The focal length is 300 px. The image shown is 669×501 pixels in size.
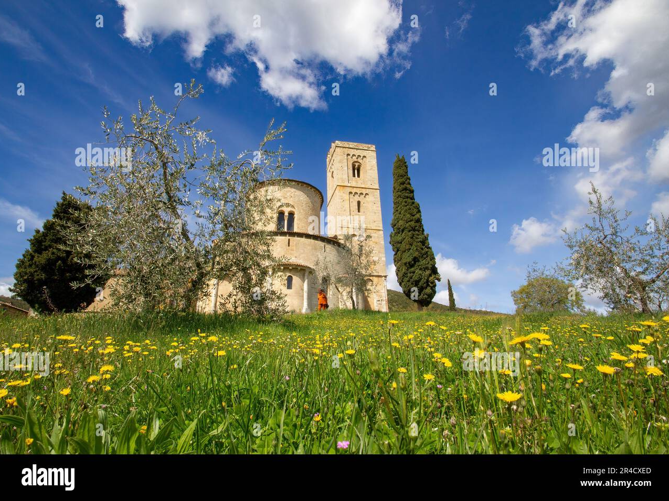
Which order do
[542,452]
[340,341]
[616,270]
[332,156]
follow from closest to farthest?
[542,452]
[340,341]
[616,270]
[332,156]

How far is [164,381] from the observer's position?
2394mm

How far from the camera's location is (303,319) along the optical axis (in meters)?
16.4

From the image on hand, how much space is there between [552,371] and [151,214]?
1058cm

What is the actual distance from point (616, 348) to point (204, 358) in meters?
4.77

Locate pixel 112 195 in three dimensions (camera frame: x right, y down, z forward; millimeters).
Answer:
(-7053, -1767, 9510)

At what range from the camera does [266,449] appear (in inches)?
60.4

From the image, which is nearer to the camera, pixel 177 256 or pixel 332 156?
pixel 177 256

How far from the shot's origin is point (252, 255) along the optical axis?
36.3 ft

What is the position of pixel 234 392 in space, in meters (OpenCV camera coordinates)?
(-0.74, 1.05, 2.20)

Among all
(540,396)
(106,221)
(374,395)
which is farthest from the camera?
(106,221)

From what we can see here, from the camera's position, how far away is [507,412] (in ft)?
5.49

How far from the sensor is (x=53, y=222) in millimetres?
23914

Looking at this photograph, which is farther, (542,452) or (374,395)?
(374,395)

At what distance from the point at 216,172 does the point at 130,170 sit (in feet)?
8.55

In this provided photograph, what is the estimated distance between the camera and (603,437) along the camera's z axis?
1469 mm

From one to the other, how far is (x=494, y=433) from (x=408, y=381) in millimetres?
928

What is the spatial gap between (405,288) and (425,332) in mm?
30381

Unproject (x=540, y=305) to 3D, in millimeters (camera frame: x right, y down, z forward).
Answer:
(28893, 7741, 41709)

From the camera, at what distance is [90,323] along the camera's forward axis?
7.69 meters

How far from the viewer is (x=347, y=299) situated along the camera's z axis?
32.1m

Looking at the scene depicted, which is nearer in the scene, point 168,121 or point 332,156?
point 168,121

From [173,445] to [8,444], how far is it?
0.66m
